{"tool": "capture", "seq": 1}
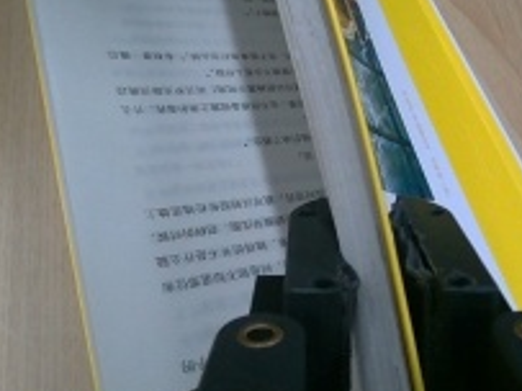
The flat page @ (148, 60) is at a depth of 18 centimeters.
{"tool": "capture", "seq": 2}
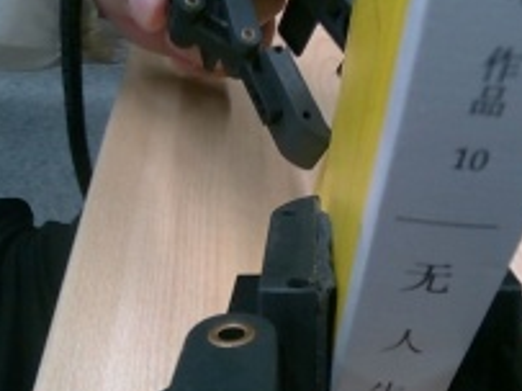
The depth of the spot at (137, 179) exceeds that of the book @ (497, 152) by 22 centimeters.
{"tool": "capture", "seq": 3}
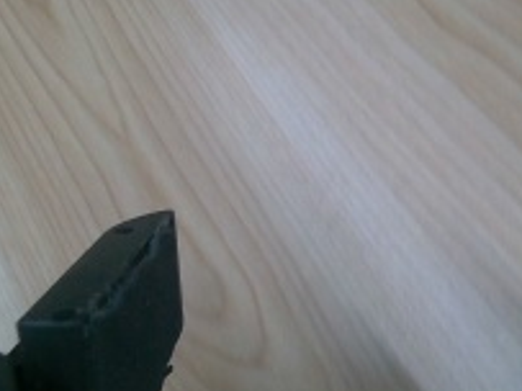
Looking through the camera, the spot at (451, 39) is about 17 centimeters away.
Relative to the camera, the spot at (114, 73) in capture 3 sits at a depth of 16 centimeters.
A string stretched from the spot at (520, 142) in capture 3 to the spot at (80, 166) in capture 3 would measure 12 centimeters.
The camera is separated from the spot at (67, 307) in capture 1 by 14 centimeters.
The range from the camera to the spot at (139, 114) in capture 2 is 31 centimeters.
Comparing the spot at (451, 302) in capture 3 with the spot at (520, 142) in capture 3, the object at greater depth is the spot at (520, 142) in capture 3.
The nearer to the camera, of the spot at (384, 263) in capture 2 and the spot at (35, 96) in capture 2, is the spot at (384, 263) in capture 2.
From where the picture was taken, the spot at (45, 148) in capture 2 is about 129 centimeters away.
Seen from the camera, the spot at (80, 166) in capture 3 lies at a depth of 14 centimeters.
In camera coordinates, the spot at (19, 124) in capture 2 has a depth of 136 centimeters.
